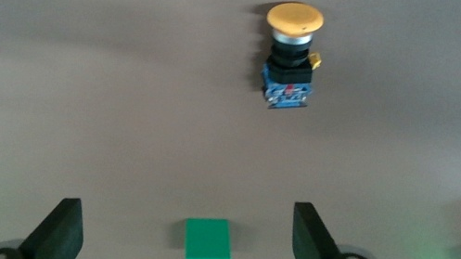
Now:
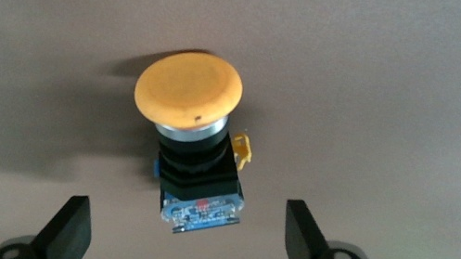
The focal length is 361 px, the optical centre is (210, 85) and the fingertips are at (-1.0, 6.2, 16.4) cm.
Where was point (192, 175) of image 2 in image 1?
[287, 67]
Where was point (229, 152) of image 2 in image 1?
[307, 60]
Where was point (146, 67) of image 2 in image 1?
[271, 8]
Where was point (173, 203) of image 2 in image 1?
[274, 86]
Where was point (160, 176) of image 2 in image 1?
[268, 70]
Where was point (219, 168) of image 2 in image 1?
[302, 65]
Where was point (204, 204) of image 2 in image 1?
[290, 89]
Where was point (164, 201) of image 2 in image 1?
[268, 85]
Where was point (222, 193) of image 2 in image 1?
[301, 81]
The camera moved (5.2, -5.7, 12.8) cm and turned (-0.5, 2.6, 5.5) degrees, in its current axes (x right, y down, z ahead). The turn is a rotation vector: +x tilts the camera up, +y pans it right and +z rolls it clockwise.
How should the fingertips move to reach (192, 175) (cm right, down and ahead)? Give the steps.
Same point in image 1: (287, 67)
Lens distortion: small
Corrected for the turn = (287, 67) rotated by (0.5, -2.6, -5.5) degrees = (268, 58)
Shift in y = 58 - 175 = -117 px
Pixels from centre = 58 - 85 = -27 px
Depth = (focal length × move down - pixels from centre × move ahead) / shift = (361 × (-5.7) - (-27) × 12.8) / (-117) = (-2057.7 - (-345.6)) / (-117) = -1712.1 / (-117) = 14.6 cm
Right of the camera = (x - centre x) × depth / focal length = (192 - 210) × 14.6 / 361 = -0.7 cm
Down from the camera = (y - centre y) × depth / focal length = (175 - 85) × 14.6 / 361 = 3.6 cm
Offset = (right, down, depth) - fingertips = (-0.7, 3.6, 14.6) - (-1.0, 6.2, 16.4) = (0.3, -2.6, -1.8) cm
Would closing now pinch that exact spot? no
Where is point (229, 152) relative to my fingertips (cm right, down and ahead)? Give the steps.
Same point in image 1: (307, 60)
Lens distortion: small
Corrected for the turn = (307, 60) rotated by (0.5, -2.6, -5.5) degrees = (287, 49)
Shift in y = 49 - 152 = -103 px
Pixels from centre = 49 - 85 = -36 px
Depth = (focal length × move down - pixels from centre × move ahead) / shift = (361 × (-5.7) - (-36) × 12.8) / (-103) = (-2057.7 - (-460.8)) / (-103) = -1596.9 / (-103) = 15.5 cm
Right of the camera = (x - centre x) × depth / focal length = (229 - 210) × 15.5 / 361 = 0.8 cm
Down from the camera = (y - centre y) × depth / focal length = (152 - 85) × 15.5 / 361 = 2.9 cm
Offset = (right, down, depth) - fingertips = (0.8, 2.9, 15.5) - (-1.0, 6.2, 16.4) = (1.8, -3.3, -0.9) cm
Would closing now pinch that exact spot? no
